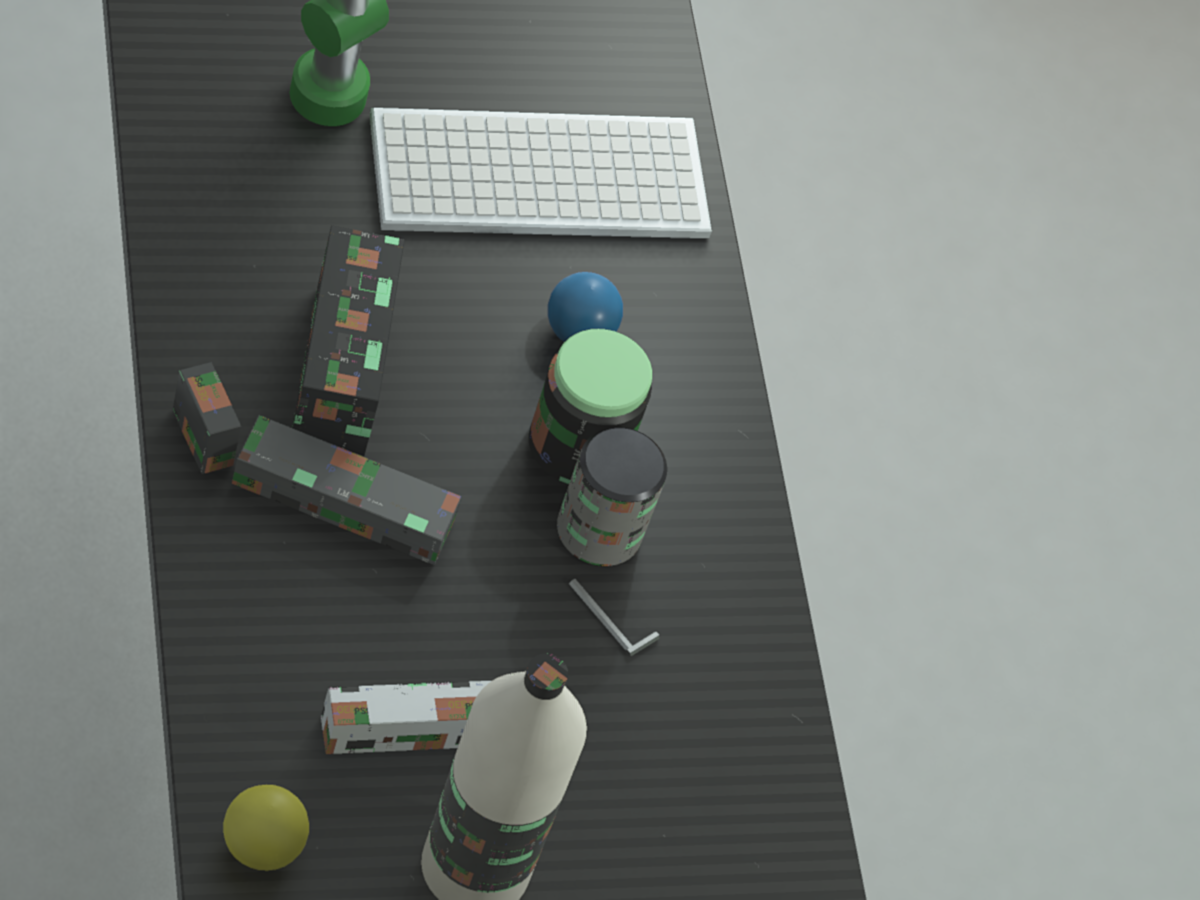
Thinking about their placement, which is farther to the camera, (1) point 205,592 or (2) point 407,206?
(2) point 407,206

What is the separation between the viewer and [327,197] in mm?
3217

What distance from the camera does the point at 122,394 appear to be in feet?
13.14

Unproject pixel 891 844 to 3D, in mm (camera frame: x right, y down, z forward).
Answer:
(313, 424, 3880)

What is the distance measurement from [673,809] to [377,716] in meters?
0.26

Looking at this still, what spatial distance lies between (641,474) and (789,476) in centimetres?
115.3

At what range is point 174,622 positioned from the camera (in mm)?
2945

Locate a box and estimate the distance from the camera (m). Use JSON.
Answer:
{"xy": [348, 338], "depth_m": 3.019}

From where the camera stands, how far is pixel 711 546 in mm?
3091

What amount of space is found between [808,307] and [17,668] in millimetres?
1058

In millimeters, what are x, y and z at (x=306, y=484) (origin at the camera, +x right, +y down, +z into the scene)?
(-244, 29, 2997)

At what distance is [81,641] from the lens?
12.538 ft

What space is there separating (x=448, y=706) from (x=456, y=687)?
0.063ft

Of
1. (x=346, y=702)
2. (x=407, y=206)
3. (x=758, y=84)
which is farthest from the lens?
(x=758, y=84)

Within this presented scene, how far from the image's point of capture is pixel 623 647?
3013mm

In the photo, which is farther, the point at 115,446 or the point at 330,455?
the point at 115,446

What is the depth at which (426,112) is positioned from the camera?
3.27 metres

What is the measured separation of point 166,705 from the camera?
2.90 meters
